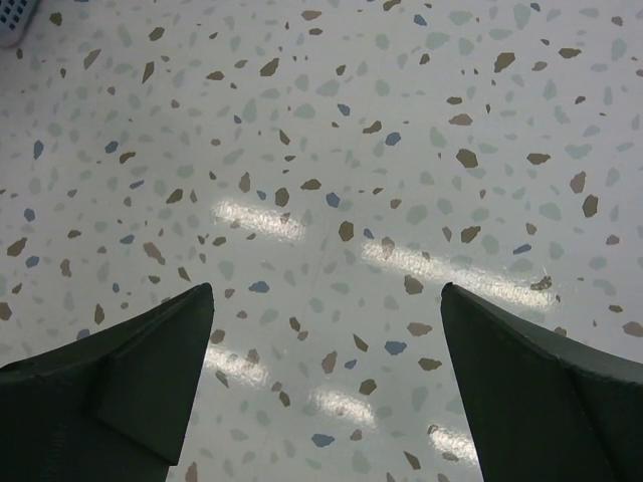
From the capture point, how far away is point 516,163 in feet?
1.165

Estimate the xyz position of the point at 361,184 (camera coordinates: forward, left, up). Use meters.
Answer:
(0.372, -0.030, 0.059)

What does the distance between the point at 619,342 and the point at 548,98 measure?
222mm

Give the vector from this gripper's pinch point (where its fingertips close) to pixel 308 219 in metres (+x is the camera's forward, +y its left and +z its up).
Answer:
(0.225, 0.018, 0.044)

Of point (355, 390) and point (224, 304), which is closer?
point (355, 390)

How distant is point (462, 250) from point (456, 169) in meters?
0.075

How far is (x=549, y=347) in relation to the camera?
0.283ft

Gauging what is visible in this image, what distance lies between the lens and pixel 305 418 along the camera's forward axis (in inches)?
13.68

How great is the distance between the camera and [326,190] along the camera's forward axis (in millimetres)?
376

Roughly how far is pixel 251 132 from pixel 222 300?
6.65 inches

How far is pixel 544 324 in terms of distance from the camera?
332 millimetres

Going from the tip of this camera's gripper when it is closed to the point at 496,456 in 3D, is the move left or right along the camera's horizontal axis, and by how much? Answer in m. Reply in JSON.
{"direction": "right", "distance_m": 0.045}

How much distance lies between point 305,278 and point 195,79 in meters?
0.242

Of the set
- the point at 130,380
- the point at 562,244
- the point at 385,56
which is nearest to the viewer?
the point at 130,380

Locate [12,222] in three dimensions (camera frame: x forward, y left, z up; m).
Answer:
(0.418, 0.340, 0.027)

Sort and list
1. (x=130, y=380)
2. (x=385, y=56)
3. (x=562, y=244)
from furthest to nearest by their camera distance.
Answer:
(x=385, y=56), (x=562, y=244), (x=130, y=380)

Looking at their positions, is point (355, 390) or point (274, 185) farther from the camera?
point (274, 185)

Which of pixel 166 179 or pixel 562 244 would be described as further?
pixel 166 179

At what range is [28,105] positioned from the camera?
1.435 feet

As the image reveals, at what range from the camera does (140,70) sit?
424 mm

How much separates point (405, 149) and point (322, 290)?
0.154m

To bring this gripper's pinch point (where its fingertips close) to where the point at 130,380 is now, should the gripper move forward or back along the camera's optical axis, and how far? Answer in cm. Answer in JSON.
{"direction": "back", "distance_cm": 6.1}

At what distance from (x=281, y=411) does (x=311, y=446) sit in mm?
40

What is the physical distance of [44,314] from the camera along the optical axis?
39.7cm

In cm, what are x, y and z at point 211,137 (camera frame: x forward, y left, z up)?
(40.0, 12.0, 11.2)

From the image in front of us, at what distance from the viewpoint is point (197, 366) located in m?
0.132

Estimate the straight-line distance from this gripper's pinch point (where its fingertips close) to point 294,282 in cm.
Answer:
22.0
